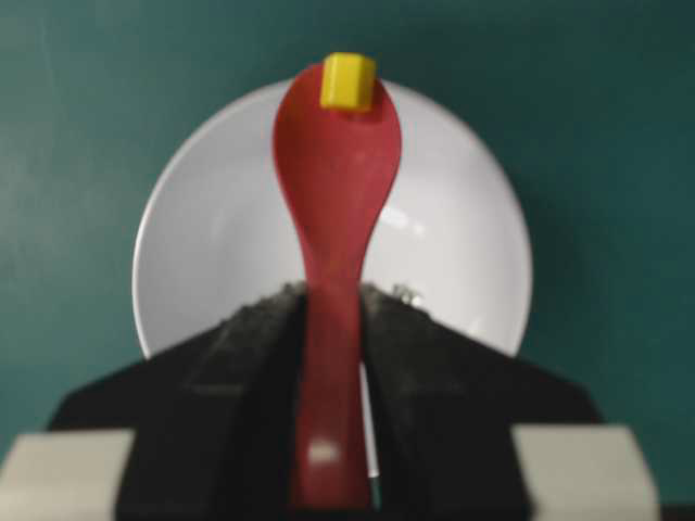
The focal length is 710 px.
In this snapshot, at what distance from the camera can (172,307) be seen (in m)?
0.288

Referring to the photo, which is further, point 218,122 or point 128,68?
point 128,68

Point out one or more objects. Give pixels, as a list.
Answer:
- pink-red spoon (337,163)

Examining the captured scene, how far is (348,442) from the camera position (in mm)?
153

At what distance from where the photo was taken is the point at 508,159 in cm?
32.4

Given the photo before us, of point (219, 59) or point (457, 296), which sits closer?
point (457, 296)

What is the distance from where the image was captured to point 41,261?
33.8 centimetres

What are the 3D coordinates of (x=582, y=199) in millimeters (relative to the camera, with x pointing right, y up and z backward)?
(109, 33, -321)

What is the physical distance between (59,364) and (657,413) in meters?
0.274

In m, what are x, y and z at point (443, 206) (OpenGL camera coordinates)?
(0.041, 0.026, -0.290)

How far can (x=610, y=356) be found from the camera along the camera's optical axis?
0.314m

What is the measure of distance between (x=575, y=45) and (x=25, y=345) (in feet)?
0.964

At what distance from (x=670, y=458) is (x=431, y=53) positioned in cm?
21.2

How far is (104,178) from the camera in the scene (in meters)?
0.339

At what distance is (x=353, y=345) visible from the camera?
15.8 cm

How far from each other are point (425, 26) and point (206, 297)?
16.3 cm

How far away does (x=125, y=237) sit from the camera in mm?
336
